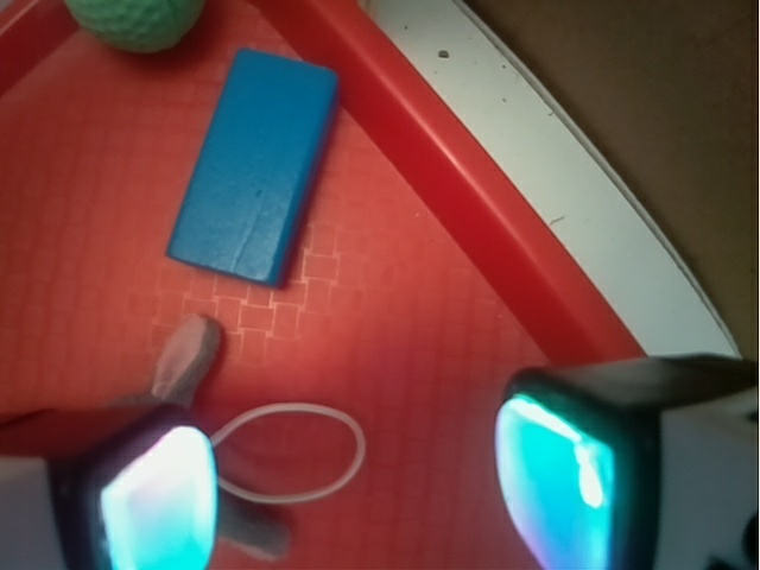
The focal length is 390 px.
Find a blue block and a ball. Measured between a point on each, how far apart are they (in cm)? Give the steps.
Blue block: at (253, 163), depth ≈ 10.1 cm
Ball: at (134, 20), depth ≈ 9.1 cm
Gap in the image plane ≈ 4.5 cm
Depth gap = 10.1 − 9.1 = 1.0 cm
Distance = √(gap in the image plane² + depth gap²) = √(4.5² + 1.0²) = 4.6 cm
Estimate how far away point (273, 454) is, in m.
0.111
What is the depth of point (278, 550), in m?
0.105
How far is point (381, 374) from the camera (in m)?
0.115
